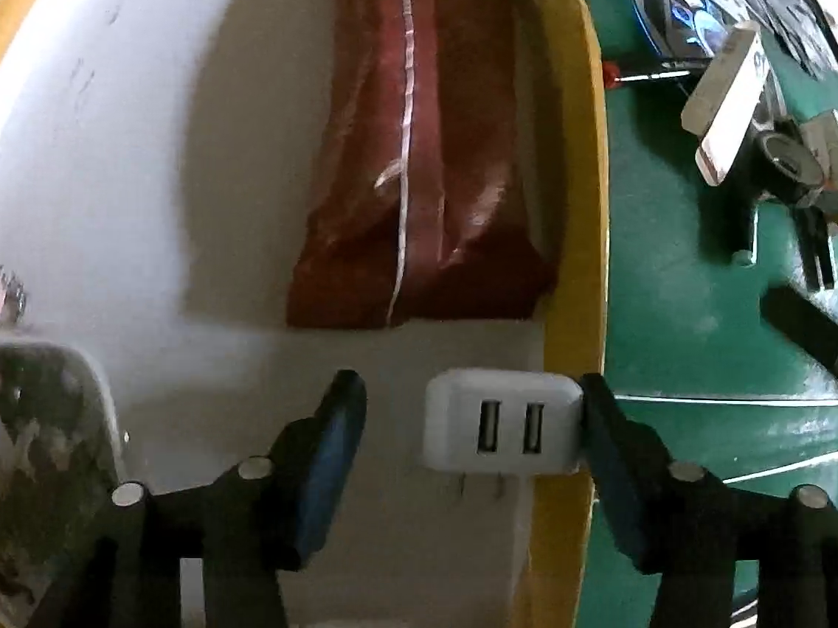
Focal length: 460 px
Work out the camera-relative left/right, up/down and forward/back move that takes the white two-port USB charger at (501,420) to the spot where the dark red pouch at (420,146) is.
left: 0.022 meters / up: 0.073 meters / forward: 0.029 meters
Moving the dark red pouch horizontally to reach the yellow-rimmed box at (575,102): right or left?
right
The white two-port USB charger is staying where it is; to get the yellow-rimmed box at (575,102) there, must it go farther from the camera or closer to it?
closer
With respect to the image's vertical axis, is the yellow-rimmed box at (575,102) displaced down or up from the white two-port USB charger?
up
